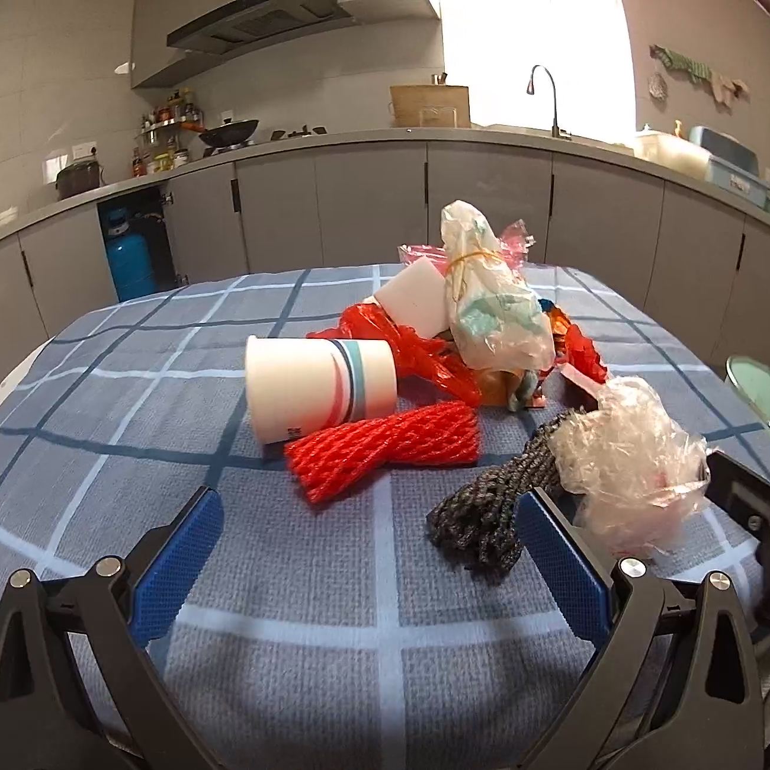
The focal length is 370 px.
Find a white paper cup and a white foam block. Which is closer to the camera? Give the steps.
White paper cup: pixel (304, 386), depth: about 20.4 cm
White foam block: pixel (413, 298), depth: about 28.0 cm
Compare the depths: 20.4 < 28.0
Closer: white paper cup
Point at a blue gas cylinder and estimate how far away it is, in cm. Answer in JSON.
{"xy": [126, 250], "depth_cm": 138.2}
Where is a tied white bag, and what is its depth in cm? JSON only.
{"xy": [498, 319], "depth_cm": 21.9}
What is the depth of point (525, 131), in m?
1.26
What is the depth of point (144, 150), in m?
1.58
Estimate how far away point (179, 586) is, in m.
0.07
